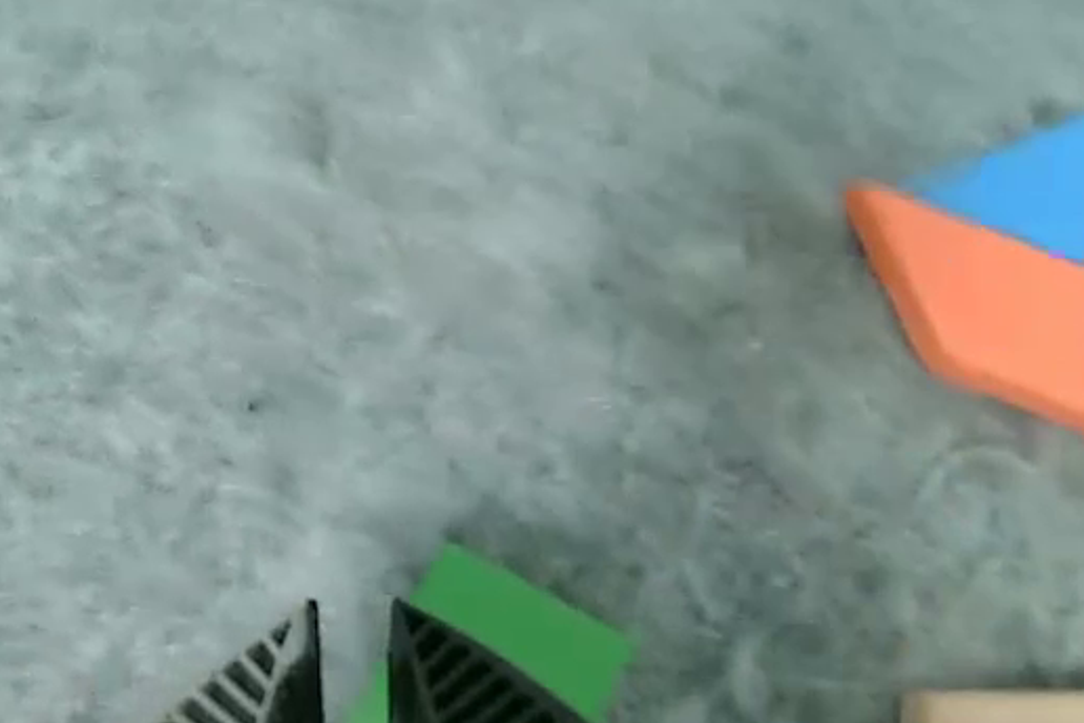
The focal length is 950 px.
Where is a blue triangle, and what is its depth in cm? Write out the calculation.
Pixel: (1038, 190)
Opposite edges: (1009, 146), (1052, 256)
Apparent span = sqrt((1052 - 1009)^2 + (256 - 146)^2) = 118 px
Actual span ≈ 2.1 cm
Distance = focal length * actual span / apparent span = 950 * 2.1 / 118 = 16.9 cm
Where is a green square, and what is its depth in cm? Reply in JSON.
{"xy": [566, 650], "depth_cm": 15.4}
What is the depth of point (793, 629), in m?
0.16
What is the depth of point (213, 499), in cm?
16.3
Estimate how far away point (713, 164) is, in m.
0.17
